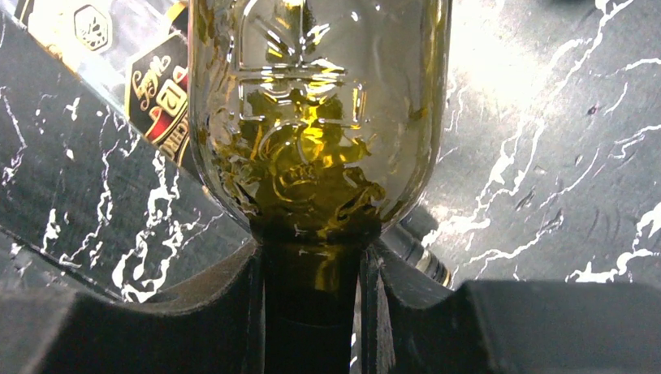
Say how far point (549, 39) is from point (313, 49).
A: 6 inches
B: 11 inches
A
What's the range from the camera to point (313, 49)?
A: 3 inches
B: 4 inches
A
i need the depth for point (6, 204)
A: 6 inches
B: 11 inches
B
What is the depth value of point (633, 215)?
A: 2 inches
B: 3 inches
C: 8 inches
C
Point (274, 94) closer than point (549, 39)?
A: Yes
B: No
A
What's the z-distance of point (302, 87) from the camera?
A: 3 inches
B: 6 inches
A
What's the depth to point (383, 293)?
A: 3 inches
B: 15 inches
C: 5 inches
D: 9 inches
A
